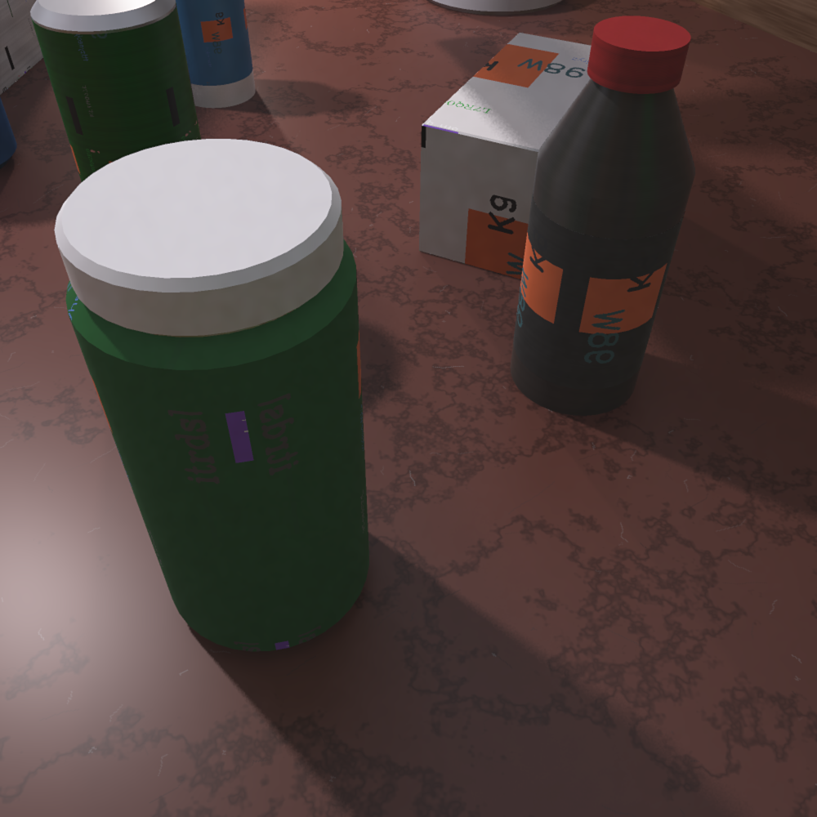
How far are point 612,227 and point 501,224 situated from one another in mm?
120

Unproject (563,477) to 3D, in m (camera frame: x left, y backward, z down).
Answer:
(-0.060, -0.311, 0.027)

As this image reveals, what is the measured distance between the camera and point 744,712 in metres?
0.245

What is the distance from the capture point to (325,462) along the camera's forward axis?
0.677 ft

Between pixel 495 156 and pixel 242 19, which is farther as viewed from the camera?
pixel 242 19

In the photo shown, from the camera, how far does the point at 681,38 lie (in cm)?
25.0

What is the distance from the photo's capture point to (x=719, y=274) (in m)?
0.408

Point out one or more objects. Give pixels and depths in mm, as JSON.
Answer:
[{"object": "jar", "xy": [229, 377], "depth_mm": 171}, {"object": "box", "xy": [494, 152], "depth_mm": 363}]

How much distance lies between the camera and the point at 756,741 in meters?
0.239

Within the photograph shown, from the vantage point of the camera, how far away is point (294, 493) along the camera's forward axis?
0.205 metres

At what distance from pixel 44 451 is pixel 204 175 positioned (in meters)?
0.179

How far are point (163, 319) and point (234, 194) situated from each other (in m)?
0.036

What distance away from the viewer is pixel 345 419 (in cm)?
20.7

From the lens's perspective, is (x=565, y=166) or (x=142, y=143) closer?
(x=565, y=166)

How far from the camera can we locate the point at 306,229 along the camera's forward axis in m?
0.170

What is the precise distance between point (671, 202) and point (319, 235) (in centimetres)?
14.9

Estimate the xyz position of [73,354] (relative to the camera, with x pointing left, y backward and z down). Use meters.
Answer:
(0.150, -0.360, -0.024)

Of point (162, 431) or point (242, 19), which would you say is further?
point (242, 19)
